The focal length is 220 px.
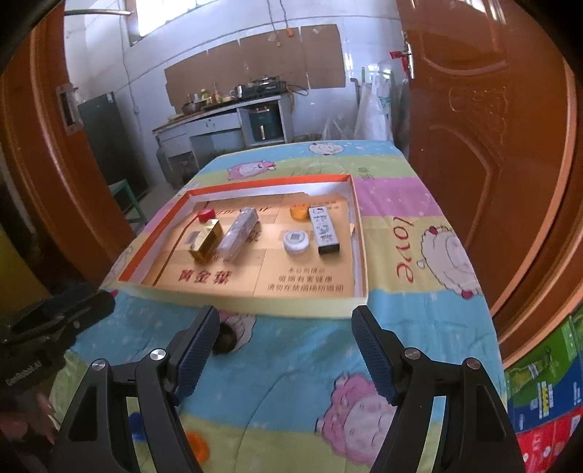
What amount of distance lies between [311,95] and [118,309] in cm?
207.2

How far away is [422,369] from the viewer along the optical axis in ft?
0.20

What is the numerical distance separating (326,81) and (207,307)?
2.14 metres

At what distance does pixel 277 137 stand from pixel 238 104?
42.8 centimetres

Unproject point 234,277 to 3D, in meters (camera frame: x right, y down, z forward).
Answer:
(-0.061, 0.032, 0.251)

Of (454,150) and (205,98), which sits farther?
(205,98)

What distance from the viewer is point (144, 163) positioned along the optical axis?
2352 millimetres

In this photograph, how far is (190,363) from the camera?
2.87 inches

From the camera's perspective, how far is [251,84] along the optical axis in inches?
54.30

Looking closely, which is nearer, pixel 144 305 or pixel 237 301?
pixel 237 301

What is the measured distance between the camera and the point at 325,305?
0.589ft

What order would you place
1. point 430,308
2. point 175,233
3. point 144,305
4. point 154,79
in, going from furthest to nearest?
point 154,79, point 175,233, point 144,305, point 430,308

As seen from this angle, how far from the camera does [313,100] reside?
168.1 cm

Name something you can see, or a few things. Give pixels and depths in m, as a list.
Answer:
- white box [323,229]: 0.263 m

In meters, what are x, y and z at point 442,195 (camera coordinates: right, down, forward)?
(0.564, -0.197, 0.659)

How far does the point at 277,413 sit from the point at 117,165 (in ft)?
9.47

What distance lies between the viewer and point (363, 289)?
0.18m

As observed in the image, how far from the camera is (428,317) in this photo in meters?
0.17
